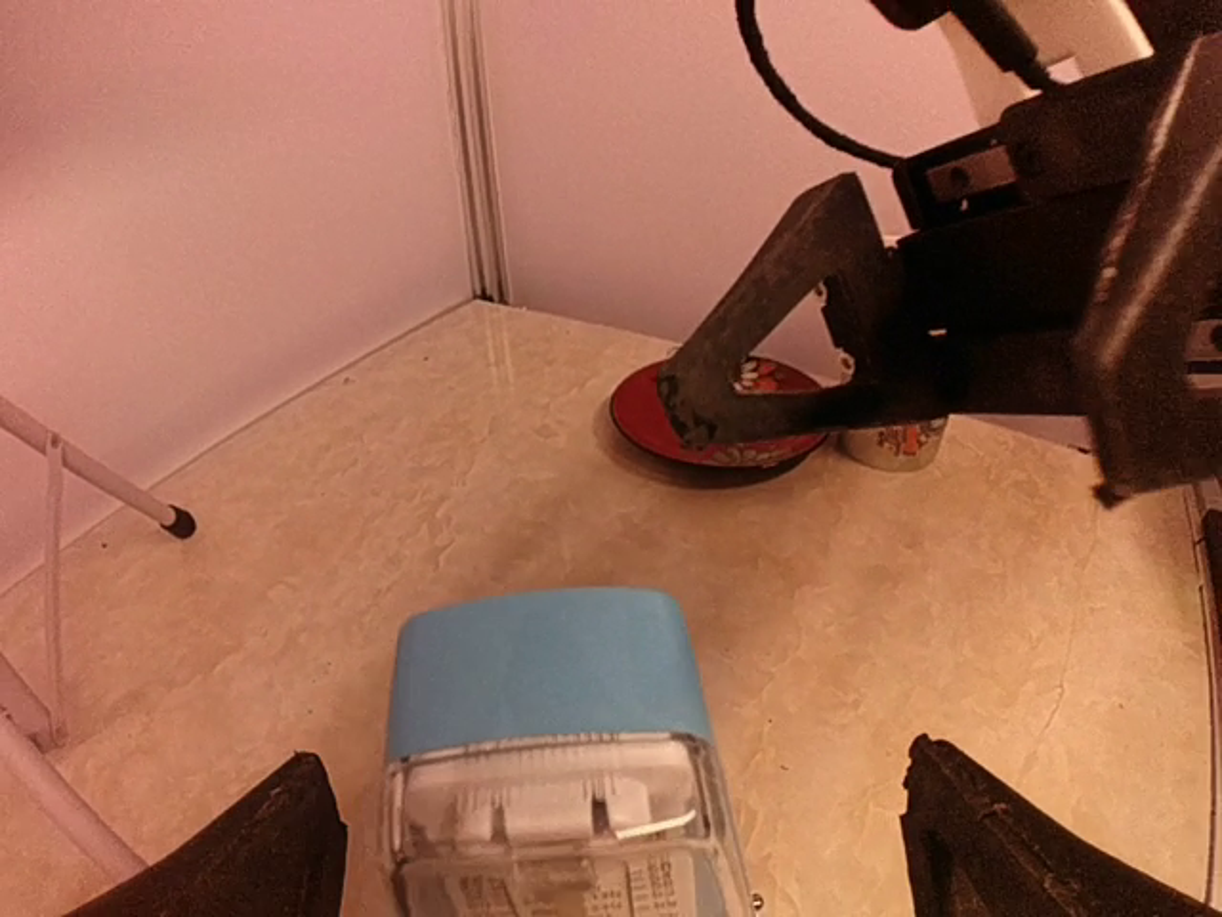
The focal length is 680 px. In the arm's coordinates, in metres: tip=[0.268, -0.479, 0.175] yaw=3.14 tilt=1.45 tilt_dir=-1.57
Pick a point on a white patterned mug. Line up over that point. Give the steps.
White patterned mug: at (894, 444)
Where the gripper would land: below the picture
Offset right in the picture: about 0.181 m
Offset up in the picture: about 0.303 m
Picture right, in the arm's axes = (cos(yaw), sin(yaw)) = (cos(3.14), sin(3.14)) = (-1.000, 0.002)
Picture up, in the arm's axes = (-sin(yaw), cos(yaw)) = (-0.002, -1.000)
Move = offset right * picture right + offset up * picture up = 0.181 * (-1.000, 0.002) + 0.303 * (-0.002, -1.000) = (-0.182, -0.303) m
Goal = tip + move = (0.268, -0.479) + (-0.182, -0.303) = (0.086, -0.782) m
Distance to move = sqrt((-0.182)^2 + (-0.303)^2) = 0.353 m
Lined up before moving (within 0.02 m)? 0.353 >= 0.02, so no
